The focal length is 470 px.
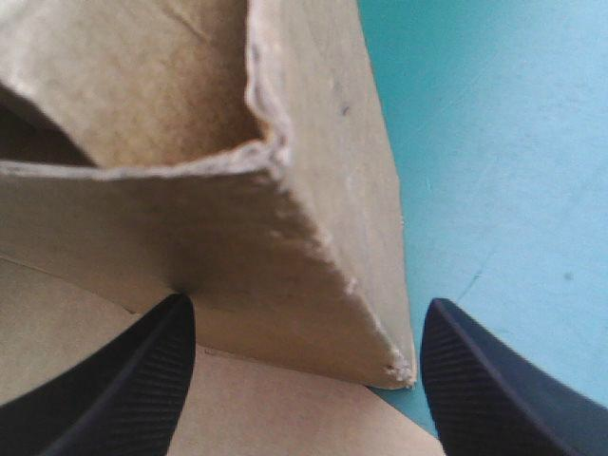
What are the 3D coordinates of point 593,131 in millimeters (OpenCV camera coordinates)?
(146, -37, 238)

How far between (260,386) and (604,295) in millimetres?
155

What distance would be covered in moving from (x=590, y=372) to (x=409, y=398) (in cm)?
7.2

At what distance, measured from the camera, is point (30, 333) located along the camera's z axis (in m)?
0.269

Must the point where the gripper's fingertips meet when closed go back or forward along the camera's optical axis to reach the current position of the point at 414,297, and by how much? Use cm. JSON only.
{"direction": "forward", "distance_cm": 10.0}

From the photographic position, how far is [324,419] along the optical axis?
204mm

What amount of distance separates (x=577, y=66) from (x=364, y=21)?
0.436ft

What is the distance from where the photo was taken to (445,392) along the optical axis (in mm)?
104

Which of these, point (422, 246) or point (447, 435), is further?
point (422, 246)

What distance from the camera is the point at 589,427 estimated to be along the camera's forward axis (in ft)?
0.220

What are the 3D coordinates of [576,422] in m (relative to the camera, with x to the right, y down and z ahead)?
(0.040, 0.032, 0.069)

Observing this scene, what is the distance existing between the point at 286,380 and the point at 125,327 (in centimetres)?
9.8

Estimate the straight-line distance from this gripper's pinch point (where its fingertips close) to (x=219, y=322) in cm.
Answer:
4.9

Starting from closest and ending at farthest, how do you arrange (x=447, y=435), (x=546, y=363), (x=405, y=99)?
(x=447, y=435), (x=546, y=363), (x=405, y=99)

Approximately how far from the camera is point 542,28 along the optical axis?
276 millimetres

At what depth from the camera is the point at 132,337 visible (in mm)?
94

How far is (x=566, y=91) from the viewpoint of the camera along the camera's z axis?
25.3 cm

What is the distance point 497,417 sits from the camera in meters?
0.080

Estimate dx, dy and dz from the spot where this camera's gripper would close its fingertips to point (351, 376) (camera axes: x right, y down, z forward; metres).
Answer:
(0.018, 0.038, 0.072)

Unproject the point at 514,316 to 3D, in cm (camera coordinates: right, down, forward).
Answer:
(9.2, 4.9, 20.7)

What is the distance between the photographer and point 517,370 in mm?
85

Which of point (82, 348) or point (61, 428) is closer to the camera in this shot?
point (61, 428)

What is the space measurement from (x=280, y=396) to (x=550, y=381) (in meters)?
0.152

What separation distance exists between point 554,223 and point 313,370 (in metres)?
0.131

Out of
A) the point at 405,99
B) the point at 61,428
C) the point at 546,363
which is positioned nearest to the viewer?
the point at 61,428

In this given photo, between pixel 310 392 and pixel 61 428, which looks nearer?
pixel 61 428

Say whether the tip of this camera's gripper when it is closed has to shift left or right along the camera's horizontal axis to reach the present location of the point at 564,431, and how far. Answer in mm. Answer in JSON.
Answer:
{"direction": "right", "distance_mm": 35}
